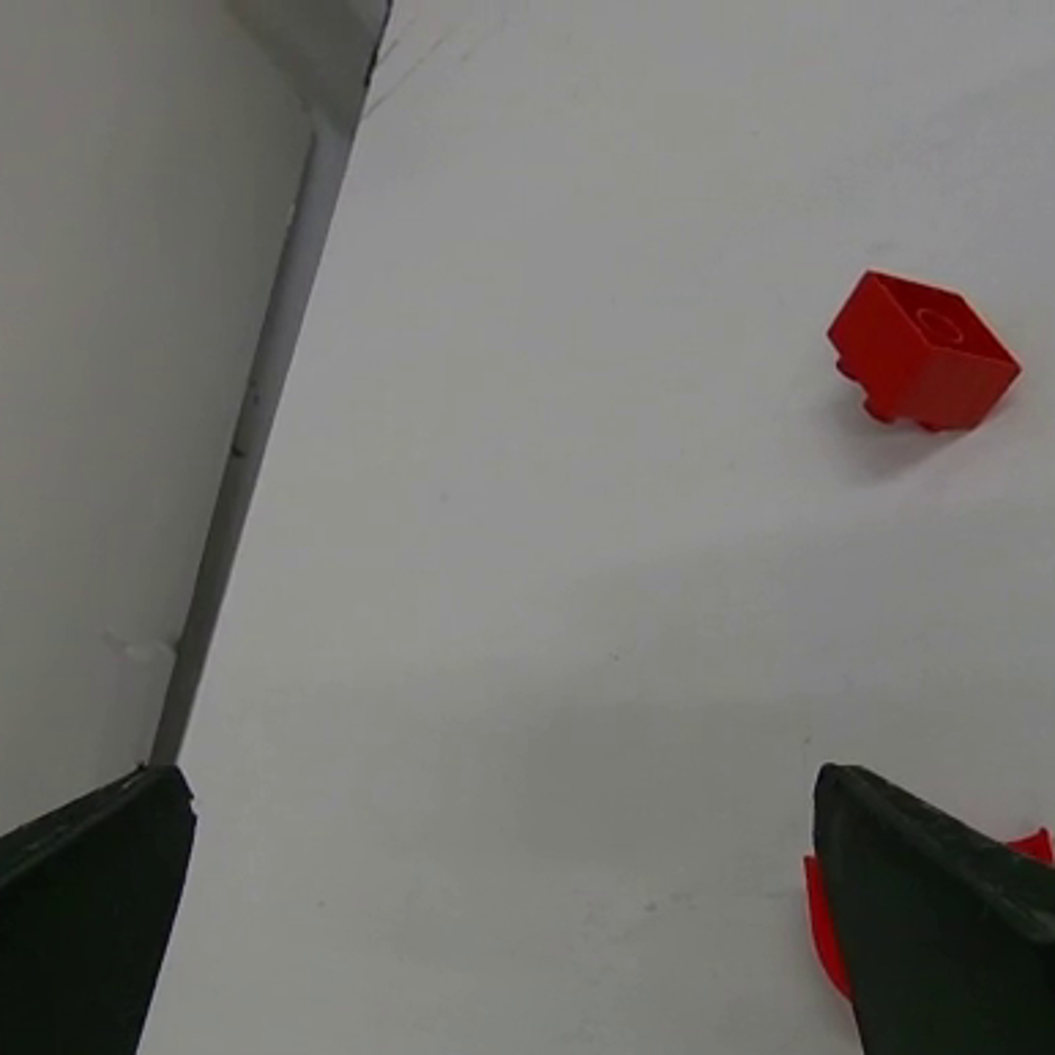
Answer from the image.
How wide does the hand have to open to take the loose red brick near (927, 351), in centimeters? 4.3 cm wide.
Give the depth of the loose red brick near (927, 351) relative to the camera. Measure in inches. 9.3 in or so.
